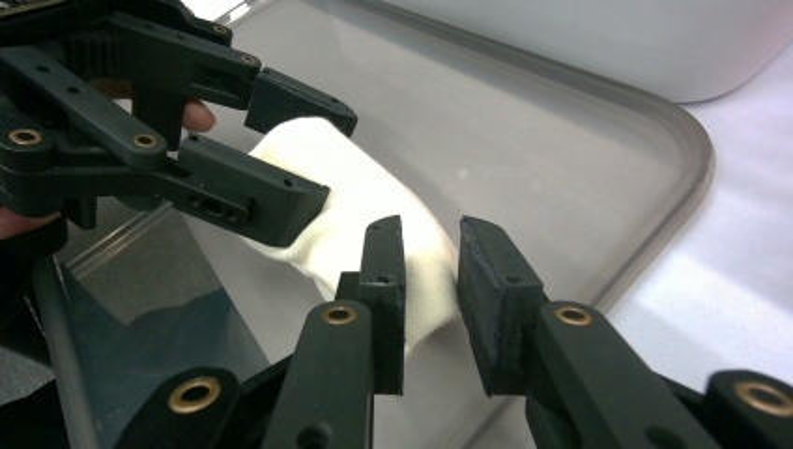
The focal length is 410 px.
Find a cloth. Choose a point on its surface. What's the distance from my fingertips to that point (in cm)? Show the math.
Where the fingertips would meet: at (427, 248), depth: about 11.2 cm
Cloth: at (303, 146), depth: about 10.7 cm
Forward = object depth - fingertip depth = 10.7 - 11.2 = -0.5 cm
Right of the fingertips: about -3.3 cm
Down from the fingertips: about -2.7 cm
Straight-line distance = sqrt(forward^2 + right^2 + down^2) = sqrt((-0.5)^2 + (-3.3)^2 + (-2.7)^2) = 4.3 cm
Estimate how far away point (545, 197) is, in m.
0.149
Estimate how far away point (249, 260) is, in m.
0.166
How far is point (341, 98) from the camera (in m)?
0.214
